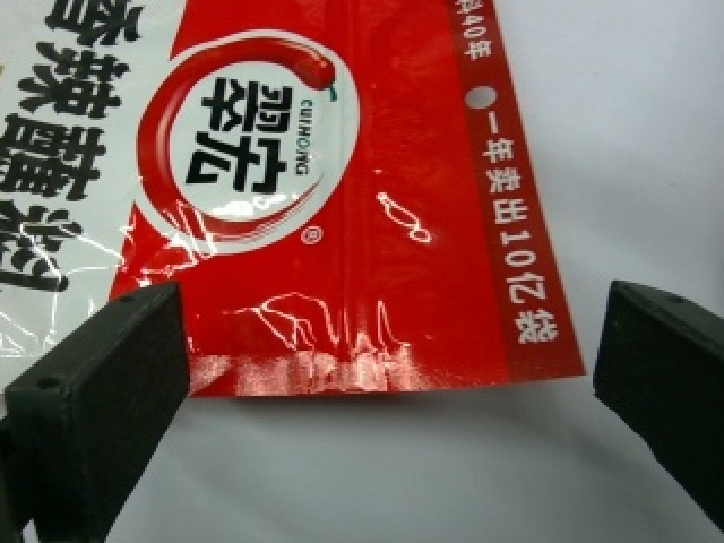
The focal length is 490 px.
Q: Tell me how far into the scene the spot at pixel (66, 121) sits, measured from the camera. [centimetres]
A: It's 13.5 cm away.
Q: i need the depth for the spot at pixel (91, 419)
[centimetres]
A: Maybe 6.0 cm.
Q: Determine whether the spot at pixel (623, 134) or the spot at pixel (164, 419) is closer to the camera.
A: Pretty sure it's the spot at pixel (164, 419).
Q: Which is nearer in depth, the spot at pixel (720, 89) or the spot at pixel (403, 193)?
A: The closer one is the spot at pixel (403, 193).
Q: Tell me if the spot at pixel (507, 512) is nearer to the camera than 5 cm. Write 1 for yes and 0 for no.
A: 0
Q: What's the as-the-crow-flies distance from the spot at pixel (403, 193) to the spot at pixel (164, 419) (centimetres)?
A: I'd say 7.5 cm.
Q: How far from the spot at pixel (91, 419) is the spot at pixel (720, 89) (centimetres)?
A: Looks like 19.5 cm.
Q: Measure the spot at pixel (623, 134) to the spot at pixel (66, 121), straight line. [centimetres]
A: Somewhere around 16.2 cm.
